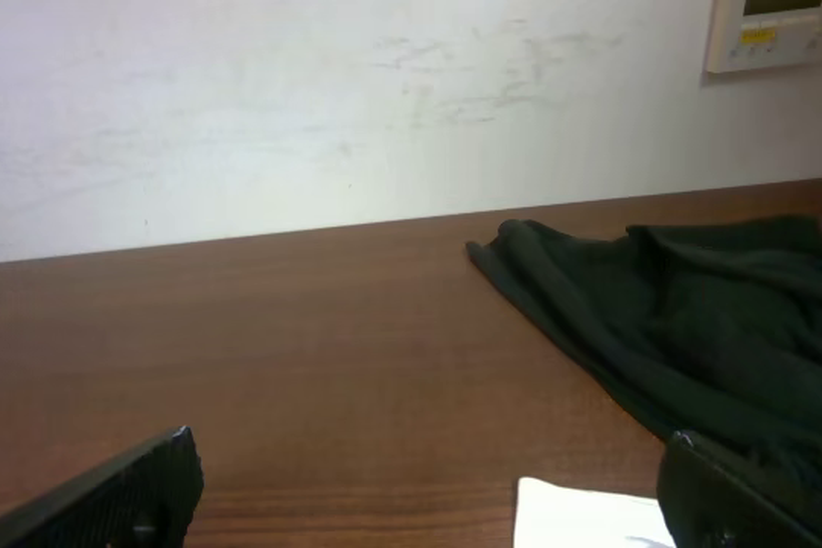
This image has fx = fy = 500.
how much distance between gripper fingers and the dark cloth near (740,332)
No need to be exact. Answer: approx. 11 inches
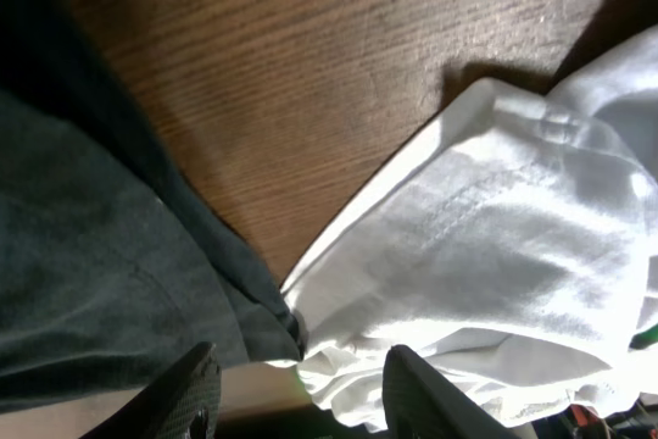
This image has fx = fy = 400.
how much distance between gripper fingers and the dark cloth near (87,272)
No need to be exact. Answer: approx. 3 inches
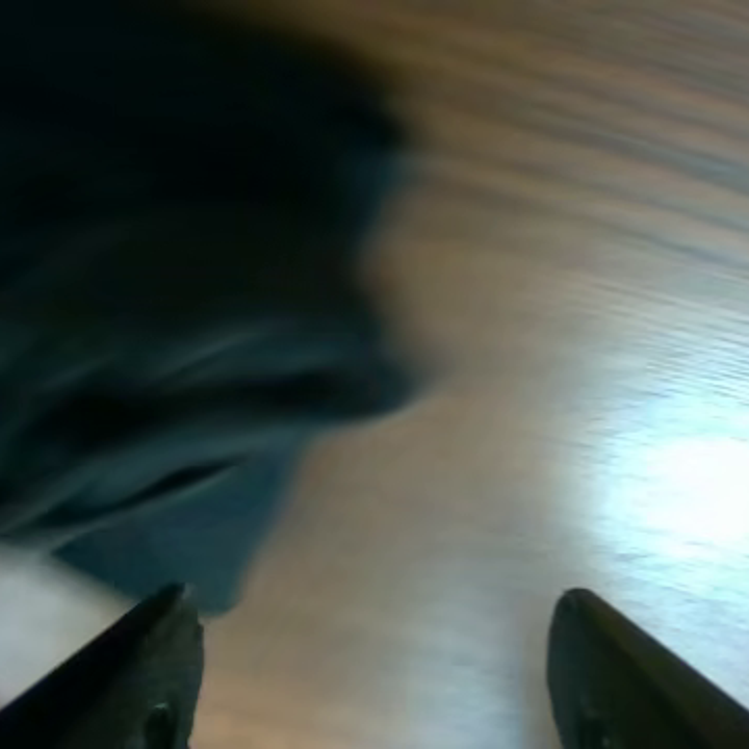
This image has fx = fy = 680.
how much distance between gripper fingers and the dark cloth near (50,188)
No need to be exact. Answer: approx. 6 inches
